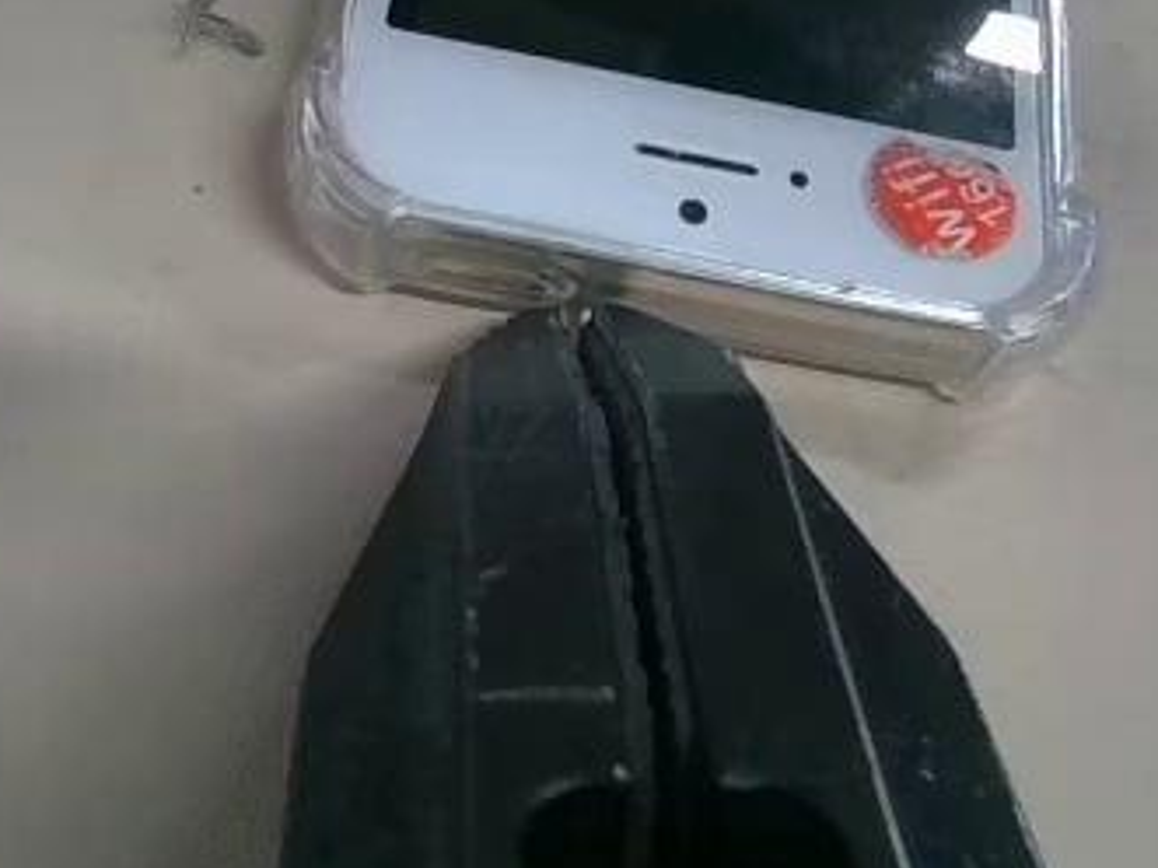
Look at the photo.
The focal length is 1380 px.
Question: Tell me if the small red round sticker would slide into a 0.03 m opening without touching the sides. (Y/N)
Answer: Y

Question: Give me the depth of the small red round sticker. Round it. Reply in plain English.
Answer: The depth is 0.11 m.

